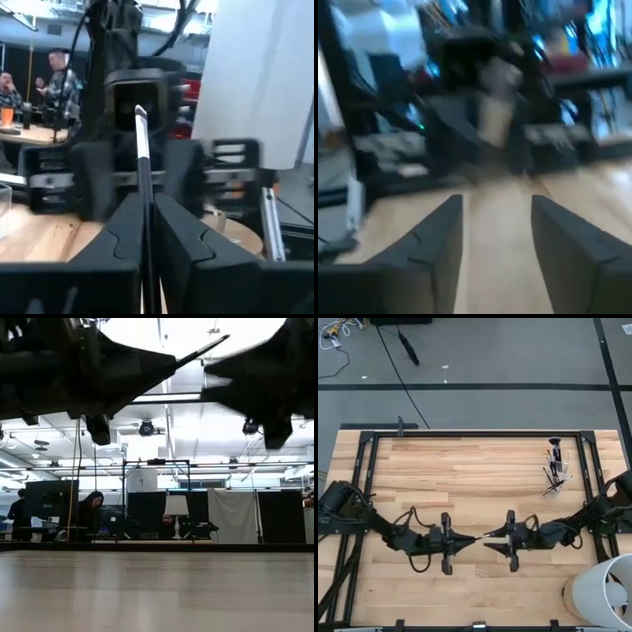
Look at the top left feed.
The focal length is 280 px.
Of the surface at (153, 261) and the surface at (118, 163), the one farther from the camera is the surface at (118, 163).
In camera coordinates, the surface at (27, 20) has a depth of 162.1 inches.
The distance from the surface at (153, 261) to the surface at (27, 20) is 195.7 inches.
